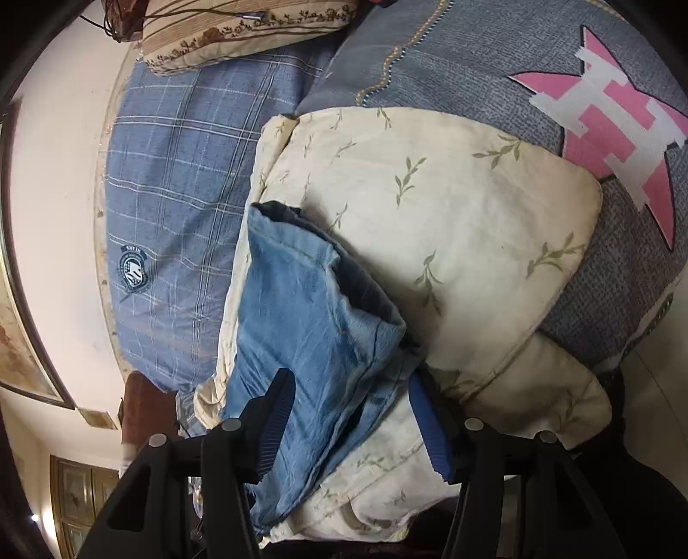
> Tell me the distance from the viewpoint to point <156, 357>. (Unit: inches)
27.8 inches
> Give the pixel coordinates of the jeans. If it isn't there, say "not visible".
<310, 310>
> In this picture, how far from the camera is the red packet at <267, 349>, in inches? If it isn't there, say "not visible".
not visible
